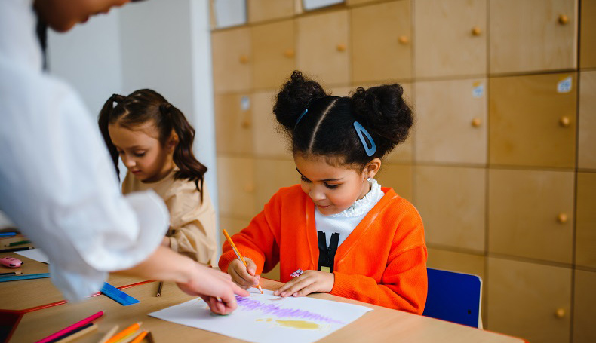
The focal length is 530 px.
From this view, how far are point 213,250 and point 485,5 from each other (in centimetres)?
158

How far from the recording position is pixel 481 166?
239 centimetres

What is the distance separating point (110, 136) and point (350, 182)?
957mm

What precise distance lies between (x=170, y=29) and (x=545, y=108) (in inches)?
93.9

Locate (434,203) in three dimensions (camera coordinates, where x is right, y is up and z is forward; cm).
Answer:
(66, -15, 255)

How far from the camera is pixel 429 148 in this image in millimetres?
2543

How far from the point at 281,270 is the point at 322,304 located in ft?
1.37

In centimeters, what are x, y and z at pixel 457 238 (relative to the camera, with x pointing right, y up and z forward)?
(75, -32, 249)

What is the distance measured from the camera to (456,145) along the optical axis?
2459 mm

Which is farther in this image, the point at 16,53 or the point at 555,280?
the point at 555,280

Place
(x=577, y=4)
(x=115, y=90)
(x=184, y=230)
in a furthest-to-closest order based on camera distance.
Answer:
(x=115, y=90), (x=577, y=4), (x=184, y=230)

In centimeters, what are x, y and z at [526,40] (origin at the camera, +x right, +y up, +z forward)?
(96, 55, 221)

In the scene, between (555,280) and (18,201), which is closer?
(18,201)

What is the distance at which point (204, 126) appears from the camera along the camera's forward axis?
345 centimetres

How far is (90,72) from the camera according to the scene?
3.61m

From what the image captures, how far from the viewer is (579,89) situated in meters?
2.10

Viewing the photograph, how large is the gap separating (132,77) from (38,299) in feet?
9.25

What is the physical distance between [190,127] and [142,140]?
0.17m

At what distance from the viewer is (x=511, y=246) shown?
2.33m

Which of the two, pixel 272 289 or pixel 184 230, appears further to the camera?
pixel 184 230

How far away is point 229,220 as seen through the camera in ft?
11.4

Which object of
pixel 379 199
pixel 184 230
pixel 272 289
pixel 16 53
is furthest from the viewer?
pixel 184 230

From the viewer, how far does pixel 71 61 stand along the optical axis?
3.48 meters
